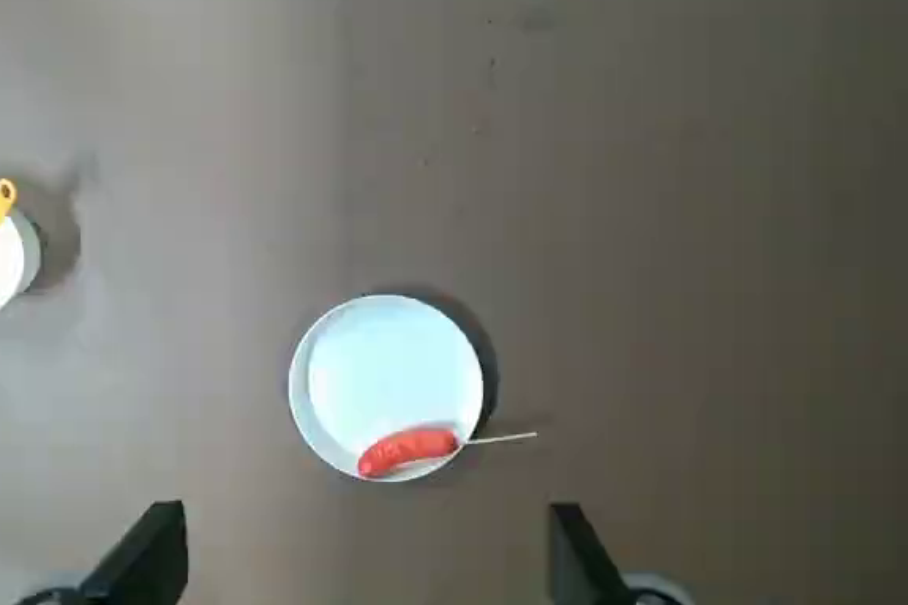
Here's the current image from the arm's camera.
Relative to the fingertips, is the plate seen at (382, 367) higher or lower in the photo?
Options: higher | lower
higher

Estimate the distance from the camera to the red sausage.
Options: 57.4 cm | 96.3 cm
57.4 cm

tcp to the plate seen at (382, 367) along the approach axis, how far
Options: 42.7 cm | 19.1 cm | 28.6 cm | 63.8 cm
42.7 cm

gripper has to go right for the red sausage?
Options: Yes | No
Yes

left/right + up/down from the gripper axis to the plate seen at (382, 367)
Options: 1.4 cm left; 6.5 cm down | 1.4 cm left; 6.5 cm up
1.4 cm left; 6.5 cm down

